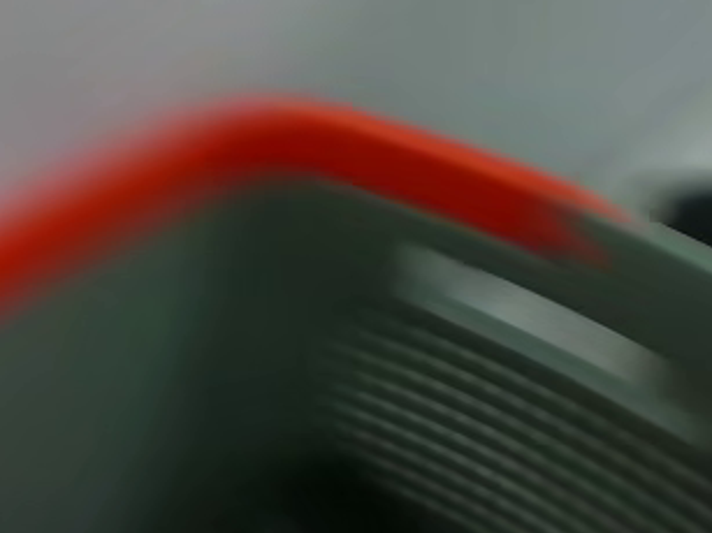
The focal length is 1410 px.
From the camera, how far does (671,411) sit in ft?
1.41

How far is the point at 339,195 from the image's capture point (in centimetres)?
45.5

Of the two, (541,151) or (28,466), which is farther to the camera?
(541,151)

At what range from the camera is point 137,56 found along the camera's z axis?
41.4 cm

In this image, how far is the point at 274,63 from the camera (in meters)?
0.46

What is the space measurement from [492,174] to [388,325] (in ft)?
0.26

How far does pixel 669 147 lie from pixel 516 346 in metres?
0.27

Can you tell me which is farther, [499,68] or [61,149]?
[499,68]

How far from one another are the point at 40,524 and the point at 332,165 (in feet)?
0.48

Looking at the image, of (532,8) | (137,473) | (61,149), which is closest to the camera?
(61,149)

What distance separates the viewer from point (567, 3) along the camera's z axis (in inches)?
22.16

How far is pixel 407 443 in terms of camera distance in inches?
20.17

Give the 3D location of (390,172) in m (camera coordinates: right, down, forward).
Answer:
(0.011, -0.030, 0.446)

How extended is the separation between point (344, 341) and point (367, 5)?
0.12m

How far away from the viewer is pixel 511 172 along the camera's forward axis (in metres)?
0.43

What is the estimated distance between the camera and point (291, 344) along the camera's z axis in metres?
0.49

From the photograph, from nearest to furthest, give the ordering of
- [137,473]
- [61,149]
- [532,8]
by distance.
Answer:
1. [61,149]
2. [137,473]
3. [532,8]

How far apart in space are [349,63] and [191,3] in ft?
0.26

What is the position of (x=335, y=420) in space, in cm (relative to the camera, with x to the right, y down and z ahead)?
(-0.8, 5.6, 51.1)

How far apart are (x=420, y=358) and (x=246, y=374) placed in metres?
0.06

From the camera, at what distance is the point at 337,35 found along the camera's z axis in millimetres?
473

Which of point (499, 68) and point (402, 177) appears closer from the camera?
point (402, 177)

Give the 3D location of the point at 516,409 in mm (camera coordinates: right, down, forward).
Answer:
(53, 48, 470)
